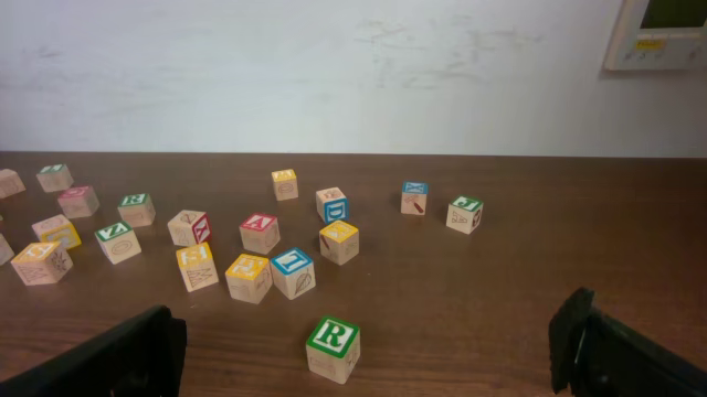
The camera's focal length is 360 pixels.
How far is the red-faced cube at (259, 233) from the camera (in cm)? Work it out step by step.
Actual span ≈ 4.1 cm
Edge pixels: (241, 233), (278, 233)
Span in the image = 278 - 241 = 37 px
Depth = focal length × actual span / span in the image = 360 × 4.1 / 37 = 39.9 cm
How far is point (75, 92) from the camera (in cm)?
62.2
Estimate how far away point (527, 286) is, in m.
0.343
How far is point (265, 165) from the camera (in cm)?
60.0
